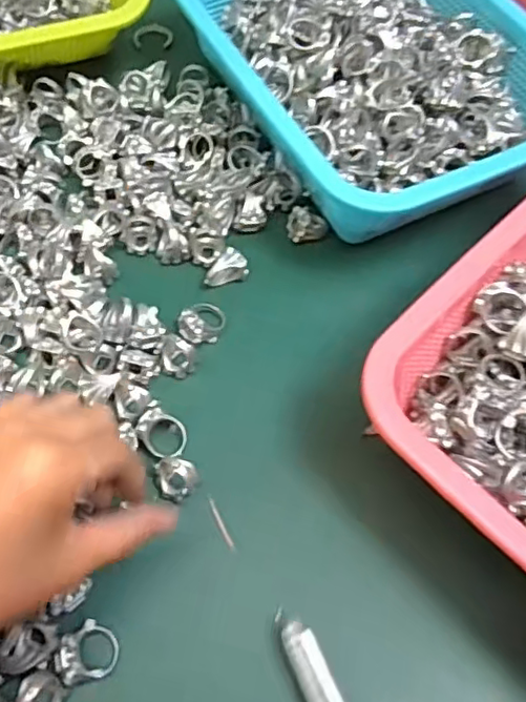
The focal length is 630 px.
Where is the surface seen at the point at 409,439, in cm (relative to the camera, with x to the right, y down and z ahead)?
(5.8, 3.5, 26.3)

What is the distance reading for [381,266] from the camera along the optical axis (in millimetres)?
386

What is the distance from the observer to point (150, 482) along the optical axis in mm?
312

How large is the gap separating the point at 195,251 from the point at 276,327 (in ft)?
0.231

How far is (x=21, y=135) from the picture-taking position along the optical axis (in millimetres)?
397

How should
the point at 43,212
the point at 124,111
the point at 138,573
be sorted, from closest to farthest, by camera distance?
the point at 138,573, the point at 43,212, the point at 124,111

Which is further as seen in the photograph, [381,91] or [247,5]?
[247,5]

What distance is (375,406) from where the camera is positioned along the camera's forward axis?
0.877ft

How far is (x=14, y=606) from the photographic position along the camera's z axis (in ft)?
0.674

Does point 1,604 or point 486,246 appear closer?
point 1,604

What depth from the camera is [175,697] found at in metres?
0.277

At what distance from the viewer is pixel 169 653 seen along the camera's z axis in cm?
28.5

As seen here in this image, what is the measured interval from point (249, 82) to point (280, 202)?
0.078m

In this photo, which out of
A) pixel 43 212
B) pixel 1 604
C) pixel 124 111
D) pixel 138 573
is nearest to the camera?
pixel 1 604

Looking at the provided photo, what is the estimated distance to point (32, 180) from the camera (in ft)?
1.250

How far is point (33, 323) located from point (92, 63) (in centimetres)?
24.6

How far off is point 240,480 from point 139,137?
0.231 metres

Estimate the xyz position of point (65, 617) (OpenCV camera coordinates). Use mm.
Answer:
(-88, 116, 281)

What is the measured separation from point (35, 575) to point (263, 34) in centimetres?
34.5

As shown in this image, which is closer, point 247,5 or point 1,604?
point 1,604

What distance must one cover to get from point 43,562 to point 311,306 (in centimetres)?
21.5

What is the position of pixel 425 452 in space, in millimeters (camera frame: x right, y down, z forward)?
(64, 39, 262)

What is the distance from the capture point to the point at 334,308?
0.371 m
